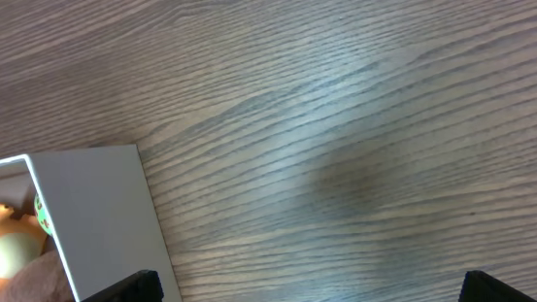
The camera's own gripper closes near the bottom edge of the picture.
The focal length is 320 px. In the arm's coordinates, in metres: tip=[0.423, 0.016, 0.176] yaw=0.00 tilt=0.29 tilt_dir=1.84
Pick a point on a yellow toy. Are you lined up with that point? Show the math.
Yellow toy: pixel (22, 236)
Where the gripper would land: (324, 183)
Offset right in the picture ~ -0.255 m
Offset up in the picture ~ -0.043 m
Picture right, in the arm's axes = (cos(yaw), sin(yaw)) = (cos(0.00), sin(0.00)) = (1.000, 0.000)
Picture up, in the arm's axes = (-sin(yaw), cos(yaw)) = (0.000, 1.000)
Move = offset right * picture right + offset up * picture up = -0.255 * (1.000, 0.000) + (-0.043) * (0.000, 1.000) = (-0.255, -0.043) m
Goal = tip + move = (0.423, 0.016) + (-0.255, -0.043) = (0.168, -0.027) m
Distance to move = sqrt((-0.255)**2 + (-0.043)**2) = 0.259 m
Lined up (within 0.02 m)? 0.259 >= 0.02, so no
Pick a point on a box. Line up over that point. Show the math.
Box: pixel (89, 183)
Where the gripper would land: (324, 183)
Offset right in the picture ~ -0.168 m
Offset up in the picture ~ 0.009 m
Picture right, in the arm's axes = (cos(yaw), sin(yaw)) = (cos(0.00), sin(0.00)) = (1.000, 0.000)
Picture up, in the arm's axes = (-sin(yaw), cos(yaw)) = (0.000, 1.000)
Move = offset right * picture right + offset up * picture up = -0.168 * (1.000, 0.000) + 0.009 * (0.000, 1.000) = (-0.168, 0.009) m
Goal = tip + move = (0.423, 0.016) + (-0.168, 0.009) = (0.255, 0.025) m
Distance to move = sqrt((-0.168)**2 + 0.009**2) = 0.168 m
Lined up before moving (within 0.02 m)? 0.168 >= 0.02, so no
